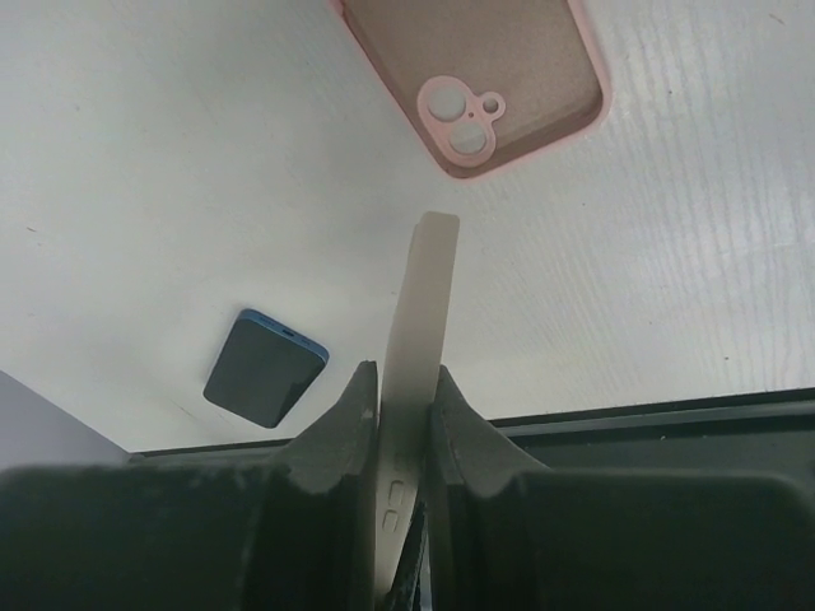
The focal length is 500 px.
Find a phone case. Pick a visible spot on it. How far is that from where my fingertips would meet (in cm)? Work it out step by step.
Where the fingertips would meet: at (404, 370), depth ≈ 14.9 cm
Phone case: at (493, 79), depth ≈ 19.0 cm
Ahead = object depth - fingertip depth = 19.0 - 14.9 = 4.1 cm
Right of the fingertips ≈ 3.4 cm
Down from the fingertips ≈ -10.7 cm
Distance = sqrt(ahead^2 + right^2 + down^2) = sqrt(4.1^2 + 3.4^2 + (-10.7)^2) = 12.0 cm
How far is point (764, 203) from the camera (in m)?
0.200
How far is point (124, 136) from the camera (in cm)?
25.8
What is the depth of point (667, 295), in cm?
24.5
